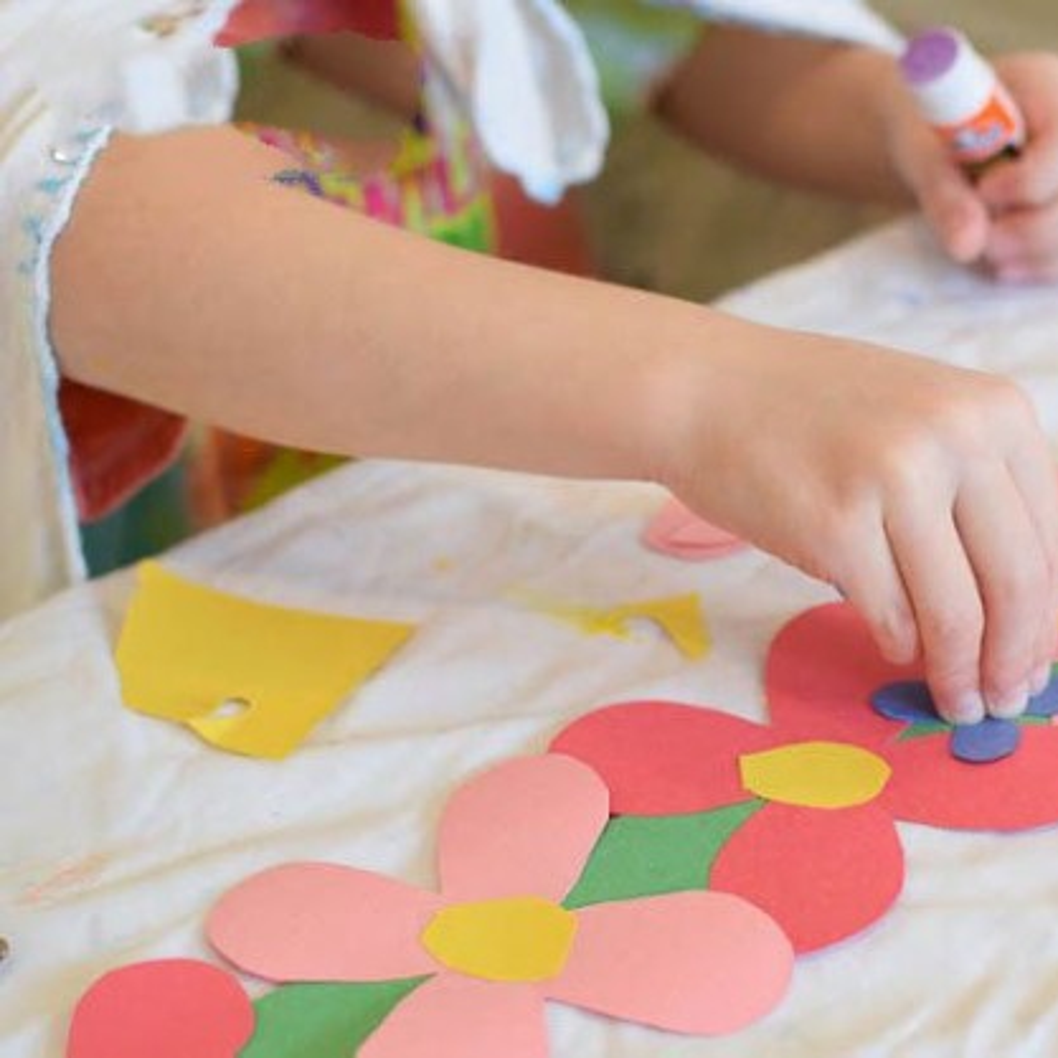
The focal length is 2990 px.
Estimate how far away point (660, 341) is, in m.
0.705
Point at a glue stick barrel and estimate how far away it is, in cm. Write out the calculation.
Position in the image: (962, 100)
Edge pixels: (917, 36), (1003, 158)
Apparent span = √((1003 - 917)² + (158 - 36)²) = 149 px
True span ≈ 4.3 cm
Depth = focal length · true span / apparent span = 2990 · 4.3 / 149 = 86.3 cm
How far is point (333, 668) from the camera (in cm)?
73.3
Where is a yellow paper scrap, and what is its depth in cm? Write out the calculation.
Position in the image: (242, 663)
Edge pixels: (117, 648), (369, 676)
Apparent span = √((369 - 117)² + (676 - 648)²) = 254 px
True span ≈ 6.2 cm
Depth = focal length · true span / apparent span = 2990 · 6.2 / 254 = 73.0 cm
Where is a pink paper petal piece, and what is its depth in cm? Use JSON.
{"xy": [1003, 782], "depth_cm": 66.6}
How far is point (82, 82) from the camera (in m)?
0.767
